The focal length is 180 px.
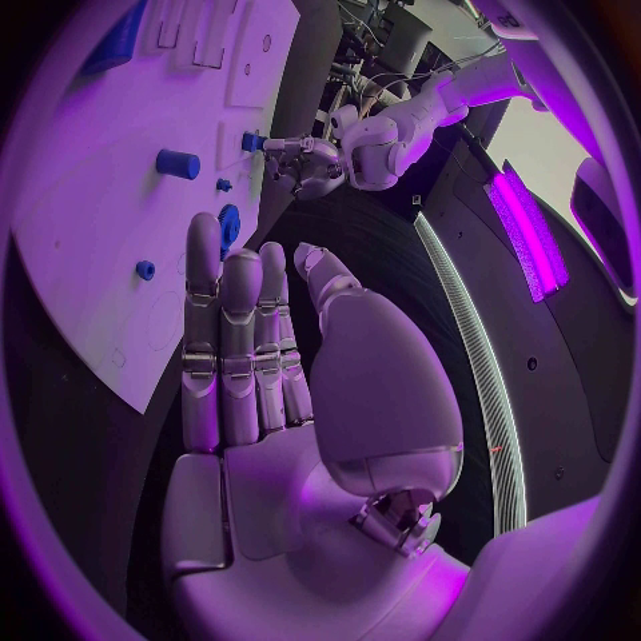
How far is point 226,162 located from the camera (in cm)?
18.5

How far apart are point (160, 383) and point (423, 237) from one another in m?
3.381

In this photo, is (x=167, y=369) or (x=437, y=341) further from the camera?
(x=437, y=341)

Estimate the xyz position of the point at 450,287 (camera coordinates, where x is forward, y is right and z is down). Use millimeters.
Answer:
(1909, 1722, -326)

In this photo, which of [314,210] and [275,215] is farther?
[314,210]

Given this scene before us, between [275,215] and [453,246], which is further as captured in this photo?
[453,246]

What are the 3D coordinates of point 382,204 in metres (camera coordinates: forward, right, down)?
(2.826, 1.184, -1.630)

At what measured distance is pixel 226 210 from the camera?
0.239 m

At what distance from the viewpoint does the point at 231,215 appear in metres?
0.250

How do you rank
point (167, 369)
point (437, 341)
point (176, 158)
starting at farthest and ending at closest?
point (437, 341) → point (167, 369) → point (176, 158)

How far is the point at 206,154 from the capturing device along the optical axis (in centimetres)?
15.0

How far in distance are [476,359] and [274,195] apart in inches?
75.94

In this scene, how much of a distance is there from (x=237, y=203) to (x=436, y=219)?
10.079 feet

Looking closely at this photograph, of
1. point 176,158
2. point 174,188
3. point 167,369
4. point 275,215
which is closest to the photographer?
point 176,158

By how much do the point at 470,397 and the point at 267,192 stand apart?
1.772 metres

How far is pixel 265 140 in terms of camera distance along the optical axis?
22.5cm

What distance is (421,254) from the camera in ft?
7.437

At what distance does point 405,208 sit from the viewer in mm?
2717

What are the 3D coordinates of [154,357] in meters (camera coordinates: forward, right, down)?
(0.173, -0.206, 0.038)

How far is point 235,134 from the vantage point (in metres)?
0.175

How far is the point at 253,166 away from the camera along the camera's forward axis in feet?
0.892

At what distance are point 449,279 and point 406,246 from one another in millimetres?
682

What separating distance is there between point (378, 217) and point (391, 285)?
1.295 metres
